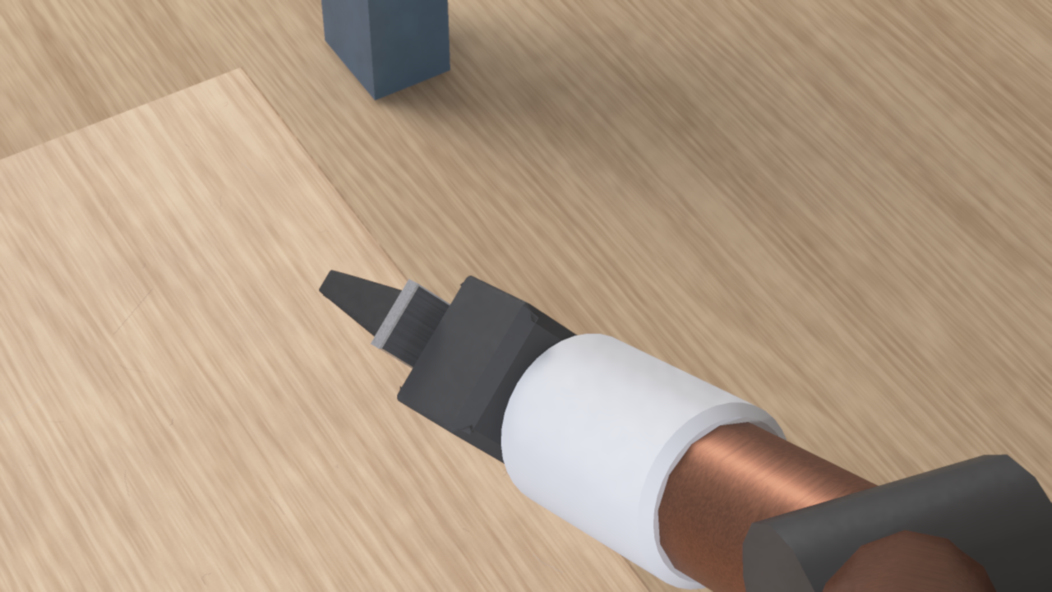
> is the spot at pixel x=57, y=16 behind the spot at pixel x=494, y=351 depth-wise
(Y/N)
Y.
> At what distance from the camera does the spot at pixel x=478, y=158 appear?
About 84.1 inches.
> How much distance separates the camera from the spot at pixel x=406, y=411?
About 36.6 inches.
